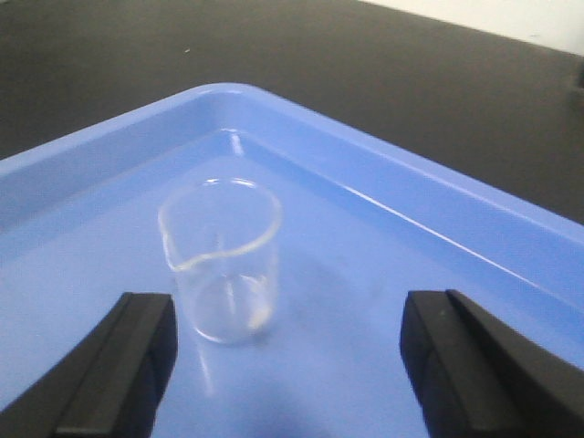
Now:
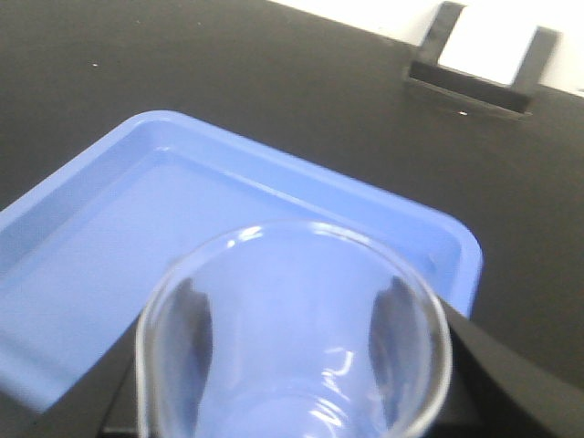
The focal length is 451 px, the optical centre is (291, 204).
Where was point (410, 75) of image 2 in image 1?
[576, 84]
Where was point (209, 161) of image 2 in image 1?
[280, 148]
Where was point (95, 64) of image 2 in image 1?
[187, 50]
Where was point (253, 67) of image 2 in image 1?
[363, 63]
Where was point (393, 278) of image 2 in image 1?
moved
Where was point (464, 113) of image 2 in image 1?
out of view
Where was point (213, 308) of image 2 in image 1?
moved
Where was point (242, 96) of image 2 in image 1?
[342, 89]
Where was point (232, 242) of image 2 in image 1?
moved
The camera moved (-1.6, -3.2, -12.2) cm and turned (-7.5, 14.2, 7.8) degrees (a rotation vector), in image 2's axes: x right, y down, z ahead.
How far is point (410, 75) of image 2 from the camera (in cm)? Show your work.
Match in image 1: (576, 84)
Lens distortion: small
Without the rotation = (576, 84) rotated by (7.5, -14.2, -7.8) degrees = (427, 7)
Shift in y = 7 - 75 = -68 px
Pixels from centre = 7 - 204 = -197 px
Depth = (focal length * move down - pixels from centre * move ahead) / shift = (451 * (-3.2) - (-197) * (-12.2)) / (-68) = (-1443.2 - 2403.4) / (-68) = -3846.6 / (-68) = 56.6 cm
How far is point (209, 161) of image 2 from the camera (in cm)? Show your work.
Match in image 1: (280, 148)
Lens distortion: small
Without the rotation = (280, 148) rotated by (7.5, -14.2, -7.8) degrees = (151, 93)
Shift in y = 93 - 161 = -68 px
Pixels from centre = 93 - 204 = -111 px
Depth = (focal length * move down - pixels from centre * move ahead) / shift = (451 * (-3.2) - (-111) * (-12.2)) / (-68) = (-1443.2 - 1354.2) / (-68) = -2797.4 / (-68) = 41.1 cm
